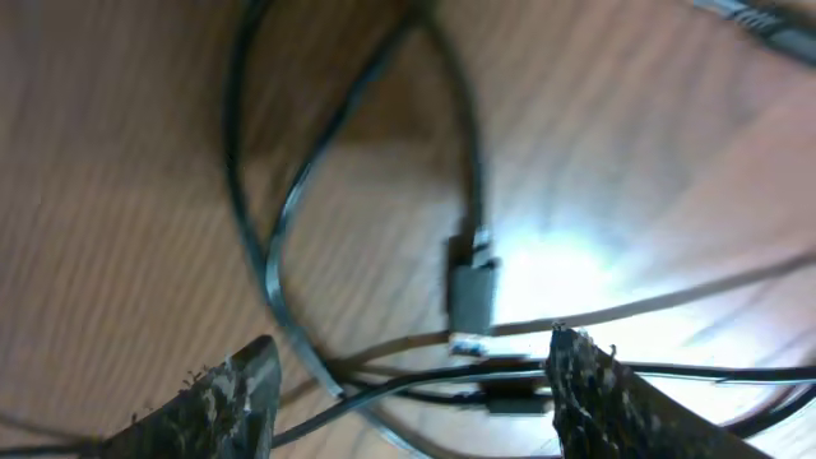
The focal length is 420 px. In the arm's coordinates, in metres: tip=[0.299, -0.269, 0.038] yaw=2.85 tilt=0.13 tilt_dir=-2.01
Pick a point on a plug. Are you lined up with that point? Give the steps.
Plug: at (472, 293)
Where the gripper would land: (401, 287)
Offset right in the picture: about 0.023 m
Offset up in the picture: about 0.000 m
Picture right, in the arm's axes = (cos(yaw), sin(yaw)) = (cos(2.85), sin(2.85)) = (-0.958, 0.287)
Picture up, in the arm's axes = (-sin(yaw), cos(yaw)) = (-0.287, -0.958)
Move = offset right * picture right + offset up * picture up = 0.023 * (-0.958, 0.287) + 0.000 * (-0.287, -0.958) = (-0.022, 0.007) m
New position = tip + move = (0.299, -0.269) + (-0.022, 0.007) = (0.277, -0.262) m
Length of the move = sqrt((-0.022)^2 + 0.007^2) = 0.023 m
Lined up (within 0.02 m)? 0.023 >= 0.02, so no
